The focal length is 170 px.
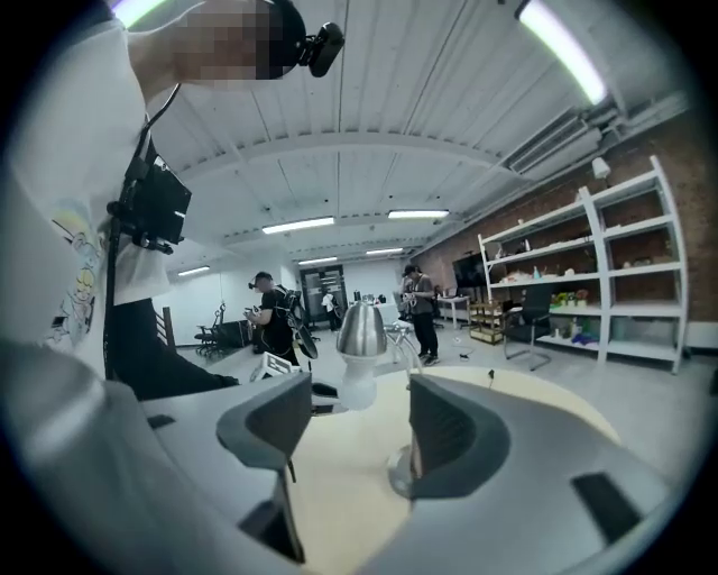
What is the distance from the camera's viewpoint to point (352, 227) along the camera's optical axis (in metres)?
3.82

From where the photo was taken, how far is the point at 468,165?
1.95m

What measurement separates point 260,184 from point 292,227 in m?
0.81

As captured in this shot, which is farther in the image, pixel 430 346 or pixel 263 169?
pixel 430 346

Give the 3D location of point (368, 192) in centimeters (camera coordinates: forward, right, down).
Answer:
(259.2, 13.0, -163.3)

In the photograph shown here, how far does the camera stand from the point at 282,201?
7.900 feet

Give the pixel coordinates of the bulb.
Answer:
[356, 381]

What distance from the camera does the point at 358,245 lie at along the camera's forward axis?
4744 mm

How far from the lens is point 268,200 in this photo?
2.28m

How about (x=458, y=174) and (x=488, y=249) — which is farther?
(x=488, y=249)

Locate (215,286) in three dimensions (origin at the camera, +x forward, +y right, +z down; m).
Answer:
(3.848, -4.022, -0.090)

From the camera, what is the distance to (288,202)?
2494mm

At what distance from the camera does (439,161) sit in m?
1.90

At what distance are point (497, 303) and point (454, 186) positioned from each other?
7.333 feet

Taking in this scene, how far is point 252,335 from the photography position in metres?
4.16

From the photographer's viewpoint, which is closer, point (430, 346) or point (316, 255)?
point (430, 346)

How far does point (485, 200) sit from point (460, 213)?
0.76 metres

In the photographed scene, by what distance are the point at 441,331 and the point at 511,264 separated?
212.8 cm
